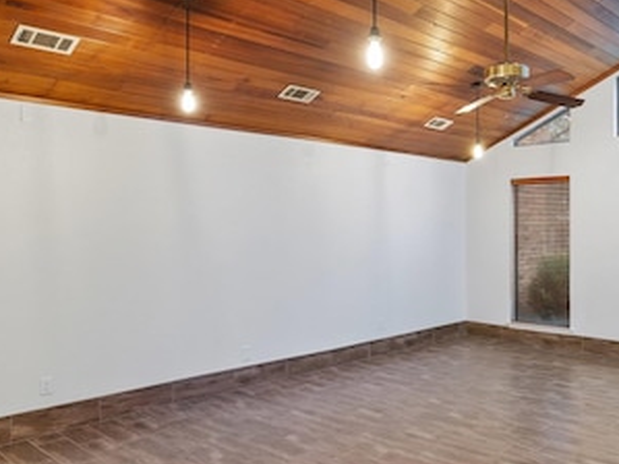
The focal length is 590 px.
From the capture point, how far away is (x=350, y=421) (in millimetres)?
5014

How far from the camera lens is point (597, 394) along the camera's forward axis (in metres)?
5.22

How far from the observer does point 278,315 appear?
6.67m

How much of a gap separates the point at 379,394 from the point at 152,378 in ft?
6.96

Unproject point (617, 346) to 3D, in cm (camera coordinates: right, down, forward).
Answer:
(378, 142, 653)

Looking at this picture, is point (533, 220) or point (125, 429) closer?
point (125, 429)

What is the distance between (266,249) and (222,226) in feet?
1.83

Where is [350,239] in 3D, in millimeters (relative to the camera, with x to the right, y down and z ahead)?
(564, 93, 7310)

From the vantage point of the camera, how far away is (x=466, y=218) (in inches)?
339

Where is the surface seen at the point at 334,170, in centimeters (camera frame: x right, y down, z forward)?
(35, -73, 713)

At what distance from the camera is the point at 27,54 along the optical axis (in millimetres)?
4734

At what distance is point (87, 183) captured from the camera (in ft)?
18.2

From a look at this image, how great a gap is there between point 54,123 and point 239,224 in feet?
6.15

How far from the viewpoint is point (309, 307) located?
273 inches

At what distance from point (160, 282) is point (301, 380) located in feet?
5.96

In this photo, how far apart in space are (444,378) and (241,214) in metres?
2.80

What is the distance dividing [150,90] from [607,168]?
16.9 feet

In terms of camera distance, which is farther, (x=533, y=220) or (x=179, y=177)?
(x=533, y=220)

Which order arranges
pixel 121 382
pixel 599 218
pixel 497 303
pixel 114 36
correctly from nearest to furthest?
pixel 114 36 → pixel 121 382 → pixel 599 218 → pixel 497 303

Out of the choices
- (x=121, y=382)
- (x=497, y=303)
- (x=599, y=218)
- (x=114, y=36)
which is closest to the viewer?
(x=114, y=36)

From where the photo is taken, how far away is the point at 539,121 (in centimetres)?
756

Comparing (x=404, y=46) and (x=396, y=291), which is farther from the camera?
(x=396, y=291)

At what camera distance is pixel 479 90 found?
6530mm
